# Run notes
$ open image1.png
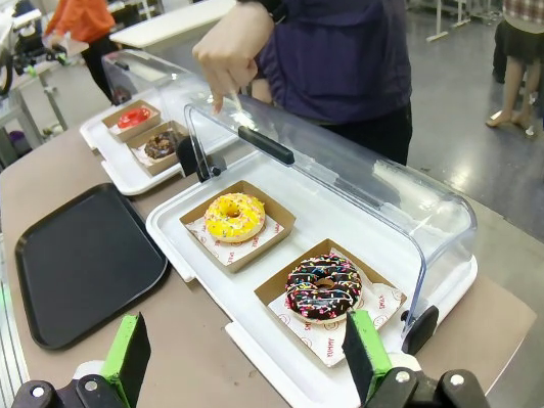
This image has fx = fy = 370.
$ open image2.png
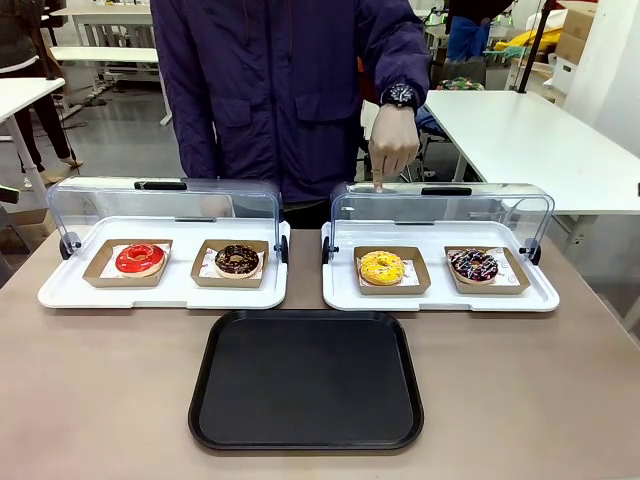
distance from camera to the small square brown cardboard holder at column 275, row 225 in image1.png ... 57.4 centimetres.
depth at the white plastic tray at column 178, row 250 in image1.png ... 56.2 centimetres.
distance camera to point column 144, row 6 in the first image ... 323.7 centimetres.
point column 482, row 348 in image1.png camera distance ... 37.2 centimetres.
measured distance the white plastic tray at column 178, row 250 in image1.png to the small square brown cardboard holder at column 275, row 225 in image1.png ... 15.7 centimetres.
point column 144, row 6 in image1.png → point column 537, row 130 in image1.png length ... 363.4 centimetres.
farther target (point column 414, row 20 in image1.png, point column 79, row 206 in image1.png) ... Point column 414, row 20 in image1.png.
